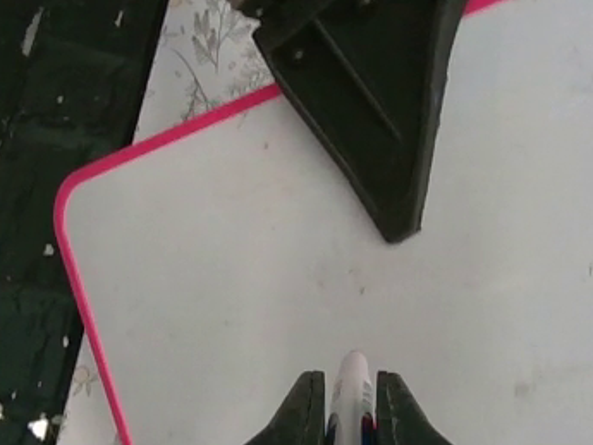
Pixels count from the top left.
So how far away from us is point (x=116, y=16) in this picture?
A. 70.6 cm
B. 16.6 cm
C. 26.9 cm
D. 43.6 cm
D
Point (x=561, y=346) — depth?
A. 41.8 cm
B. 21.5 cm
B
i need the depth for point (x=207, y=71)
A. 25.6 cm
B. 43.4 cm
B
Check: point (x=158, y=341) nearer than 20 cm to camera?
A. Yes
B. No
B
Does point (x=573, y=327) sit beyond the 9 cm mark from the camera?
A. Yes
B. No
A
